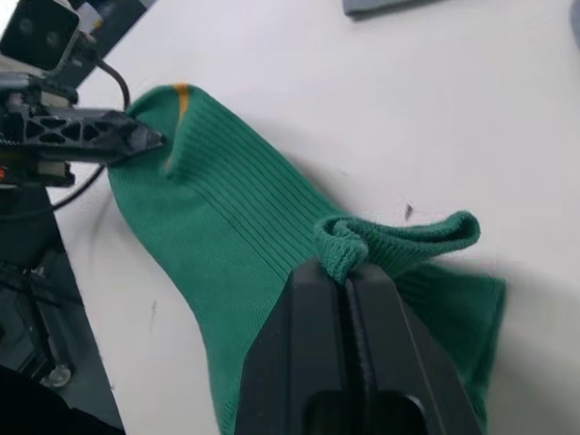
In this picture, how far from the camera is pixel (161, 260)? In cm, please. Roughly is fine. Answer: 20
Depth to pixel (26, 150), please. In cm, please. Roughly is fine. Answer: 22
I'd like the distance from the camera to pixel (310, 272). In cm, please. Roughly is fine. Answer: 8
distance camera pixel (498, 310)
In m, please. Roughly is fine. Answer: 0.13
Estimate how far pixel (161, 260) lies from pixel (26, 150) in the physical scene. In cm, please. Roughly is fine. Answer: 10
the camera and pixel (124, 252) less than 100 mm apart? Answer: No
